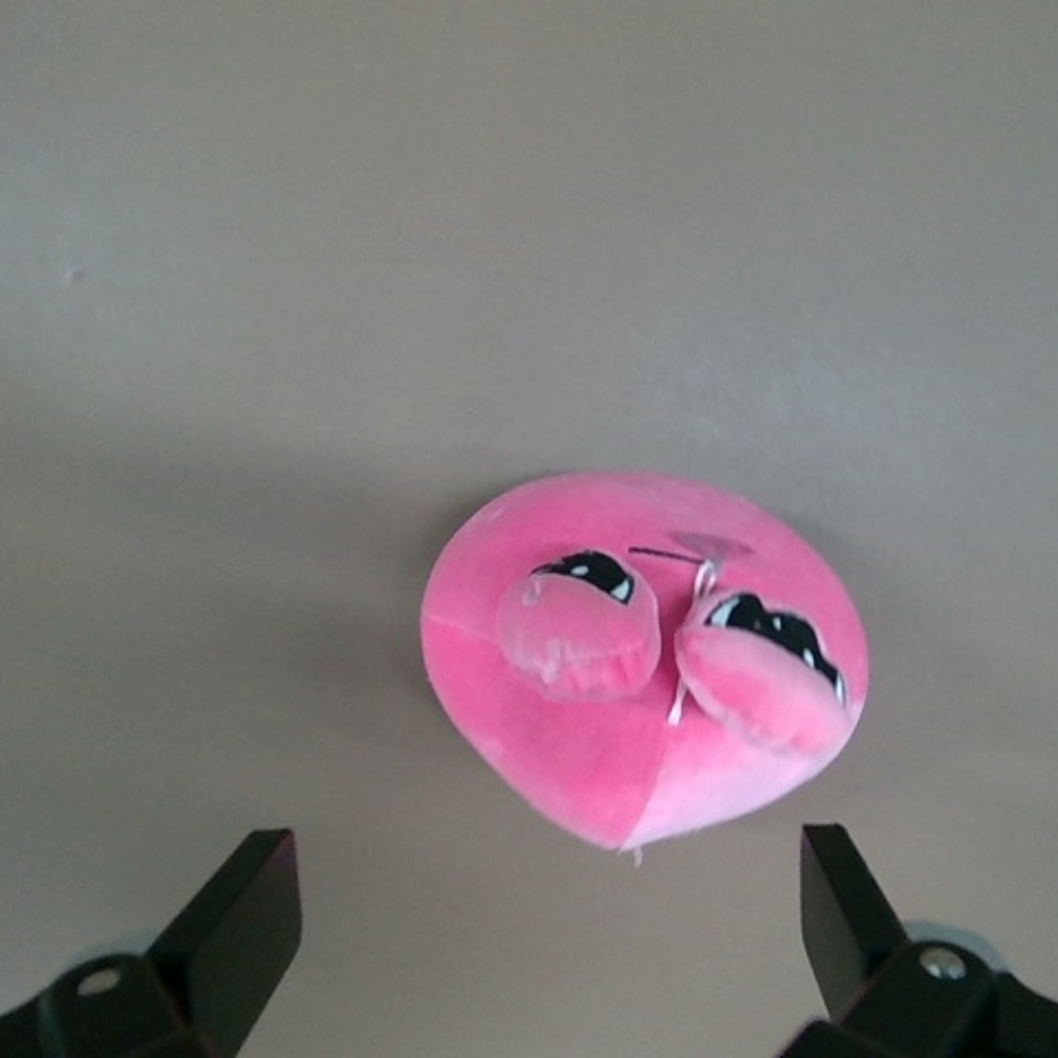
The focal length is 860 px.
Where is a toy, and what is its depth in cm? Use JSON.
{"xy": [635, 664], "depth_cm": 24.5}
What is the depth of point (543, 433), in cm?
42.3
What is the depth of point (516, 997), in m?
0.453
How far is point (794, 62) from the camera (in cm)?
40.2
